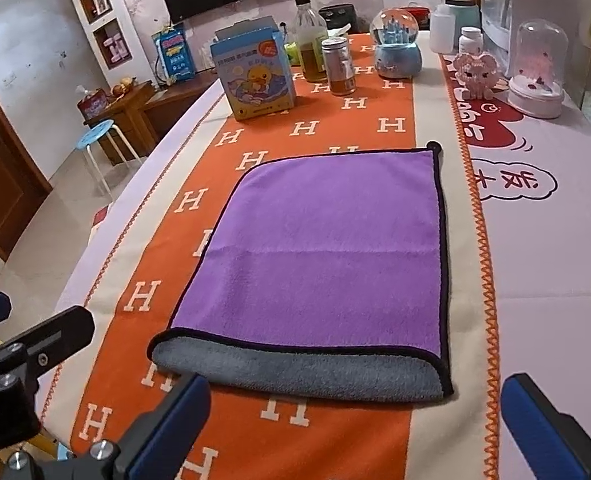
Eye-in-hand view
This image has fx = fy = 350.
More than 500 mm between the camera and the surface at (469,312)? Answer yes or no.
no
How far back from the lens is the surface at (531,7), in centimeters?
about 43.6 cm
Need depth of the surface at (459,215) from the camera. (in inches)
about 14.7 in
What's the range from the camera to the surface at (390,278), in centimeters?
about 33.9 cm
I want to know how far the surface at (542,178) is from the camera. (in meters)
about 0.383 m
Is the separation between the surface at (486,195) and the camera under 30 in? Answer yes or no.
yes
